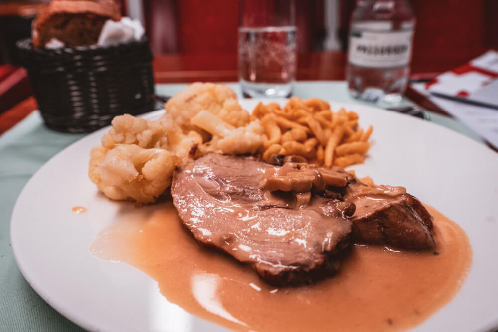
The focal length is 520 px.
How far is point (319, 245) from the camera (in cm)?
30.3
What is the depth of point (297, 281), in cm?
29.6
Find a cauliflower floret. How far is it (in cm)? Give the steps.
Pixel: (132, 171)
Opposite edges: (89, 169), (172, 173)
Size in the image = √((172 - 89)² + (173 - 169)²) = 83 px
Real size ≈ 5.7 cm
Distance from the camera = focal length × real size / size in the image = 520 × 5.7 / 83 = 35.7 cm
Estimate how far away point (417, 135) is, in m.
0.43
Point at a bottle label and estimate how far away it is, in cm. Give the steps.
Pixel: (380, 49)
Opposite edges: (349, 50), (411, 48)
Size in the image = √((411 - 349)² + (50 - 48)²) = 62 px
Real size ≈ 6.4 cm
Distance from the camera = focal length × real size / size in the image = 520 × 6.4 / 62 = 53.7 cm
